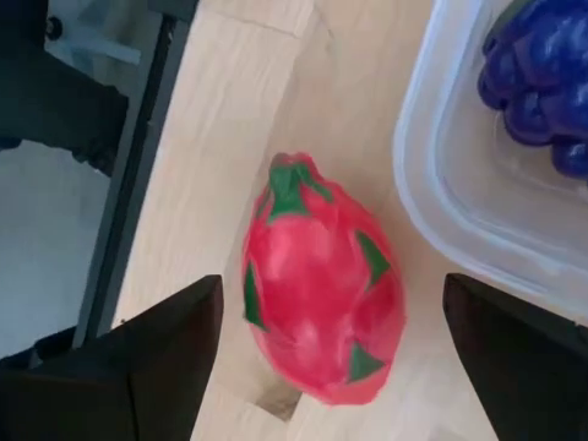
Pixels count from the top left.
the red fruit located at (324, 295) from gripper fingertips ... 10 mm
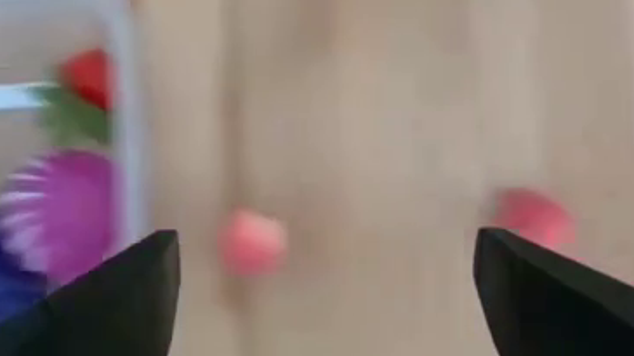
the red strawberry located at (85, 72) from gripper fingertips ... 202 mm
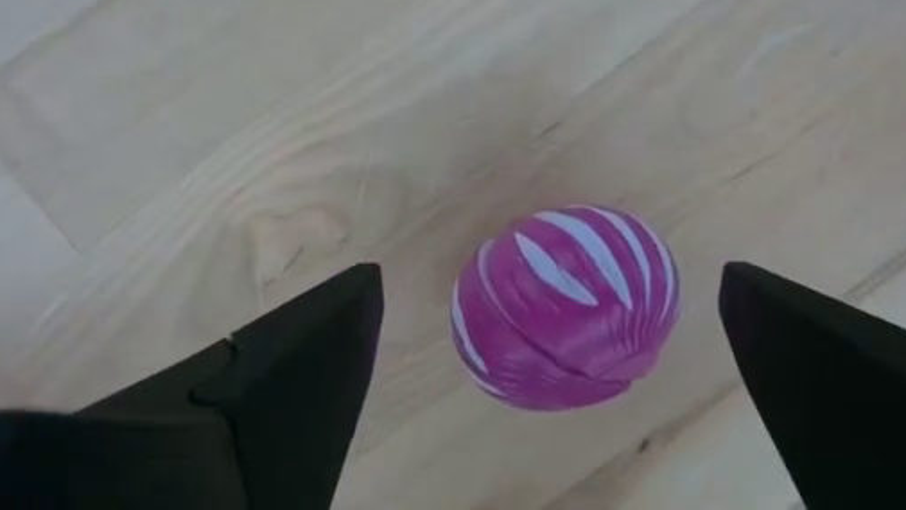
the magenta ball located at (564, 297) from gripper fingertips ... 10 mm
